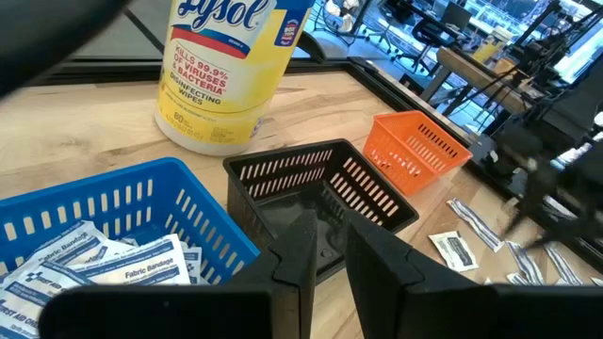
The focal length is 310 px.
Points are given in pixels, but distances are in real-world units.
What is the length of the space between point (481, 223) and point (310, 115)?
0.30 m

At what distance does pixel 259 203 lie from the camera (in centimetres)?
29.3

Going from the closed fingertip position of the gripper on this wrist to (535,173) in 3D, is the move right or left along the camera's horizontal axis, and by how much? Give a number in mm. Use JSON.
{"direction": "right", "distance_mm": 232}

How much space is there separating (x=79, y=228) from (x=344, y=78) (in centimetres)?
58.3

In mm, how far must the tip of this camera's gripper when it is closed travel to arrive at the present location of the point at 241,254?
96

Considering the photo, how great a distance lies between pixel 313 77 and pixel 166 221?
0.44 metres

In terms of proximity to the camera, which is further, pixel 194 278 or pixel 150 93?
pixel 150 93

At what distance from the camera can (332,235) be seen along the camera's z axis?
1.001ft

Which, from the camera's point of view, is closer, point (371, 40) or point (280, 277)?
point (280, 277)

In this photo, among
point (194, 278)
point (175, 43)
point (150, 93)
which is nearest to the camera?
point (194, 278)

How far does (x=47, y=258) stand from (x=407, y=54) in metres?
4.46

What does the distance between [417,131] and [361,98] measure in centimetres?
14.9

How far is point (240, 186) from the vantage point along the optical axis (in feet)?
0.74

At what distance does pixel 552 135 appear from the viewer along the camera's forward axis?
1.525 feet

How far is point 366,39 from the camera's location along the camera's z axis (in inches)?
172.94

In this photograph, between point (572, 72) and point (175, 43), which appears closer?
point (175, 43)

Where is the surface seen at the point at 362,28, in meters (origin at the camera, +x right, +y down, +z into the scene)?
(0.860, -2.106, 4.445)

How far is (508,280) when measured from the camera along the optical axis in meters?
0.38

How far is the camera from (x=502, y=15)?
327.1 cm

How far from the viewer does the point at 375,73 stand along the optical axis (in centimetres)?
72.0

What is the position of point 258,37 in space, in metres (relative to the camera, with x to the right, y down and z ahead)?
(-0.035, -0.105, 0.235)

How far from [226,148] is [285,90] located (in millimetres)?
224

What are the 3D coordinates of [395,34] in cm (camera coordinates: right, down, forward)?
(124.9, -188.3, 413.4)

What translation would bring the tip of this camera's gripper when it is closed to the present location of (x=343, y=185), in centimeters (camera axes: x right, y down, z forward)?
(3.5, -0.4, 23.5)

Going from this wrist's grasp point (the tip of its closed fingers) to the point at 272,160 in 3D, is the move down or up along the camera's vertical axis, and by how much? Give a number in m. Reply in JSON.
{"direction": "up", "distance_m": 0.030}

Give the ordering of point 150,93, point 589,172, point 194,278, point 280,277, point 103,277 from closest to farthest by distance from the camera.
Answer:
point 280,277
point 103,277
point 194,278
point 589,172
point 150,93

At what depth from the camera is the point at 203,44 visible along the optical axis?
0.24m
